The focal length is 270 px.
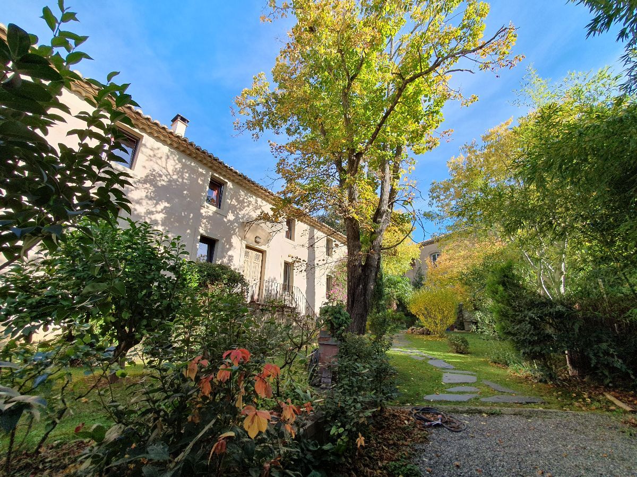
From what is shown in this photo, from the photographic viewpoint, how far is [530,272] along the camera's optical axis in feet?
26.0

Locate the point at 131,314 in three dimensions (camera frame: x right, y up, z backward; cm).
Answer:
(-201, -82, -289)

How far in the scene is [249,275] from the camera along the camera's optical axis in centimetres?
993

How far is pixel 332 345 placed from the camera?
3.63 m

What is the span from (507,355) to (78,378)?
26.0ft

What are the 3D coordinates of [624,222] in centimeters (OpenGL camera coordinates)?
(398, 20, -351)

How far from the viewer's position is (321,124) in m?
6.77

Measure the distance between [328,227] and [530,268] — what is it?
7126 mm

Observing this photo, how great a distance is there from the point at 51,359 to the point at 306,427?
1.71 m

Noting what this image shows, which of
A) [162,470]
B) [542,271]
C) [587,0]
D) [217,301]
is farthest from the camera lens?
[542,271]

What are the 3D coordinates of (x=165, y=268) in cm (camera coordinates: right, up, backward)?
(-175, -35, -309)

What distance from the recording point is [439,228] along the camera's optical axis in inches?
486

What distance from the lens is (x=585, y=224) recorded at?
14.4 ft

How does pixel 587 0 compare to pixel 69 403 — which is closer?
pixel 69 403

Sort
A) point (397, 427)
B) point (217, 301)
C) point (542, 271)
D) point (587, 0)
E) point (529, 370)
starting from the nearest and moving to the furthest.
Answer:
point (217, 301), point (397, 427), point (587, 0), point (529, 370), point (542, 271)

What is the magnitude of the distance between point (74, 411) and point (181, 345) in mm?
567

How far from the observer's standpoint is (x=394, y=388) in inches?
140

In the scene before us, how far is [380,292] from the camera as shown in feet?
30.8

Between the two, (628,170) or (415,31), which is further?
(415,31)

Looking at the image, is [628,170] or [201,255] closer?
[628,170]

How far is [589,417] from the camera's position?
3582 mm

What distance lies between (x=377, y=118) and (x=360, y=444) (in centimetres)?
604

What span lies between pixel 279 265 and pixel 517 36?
374 inches
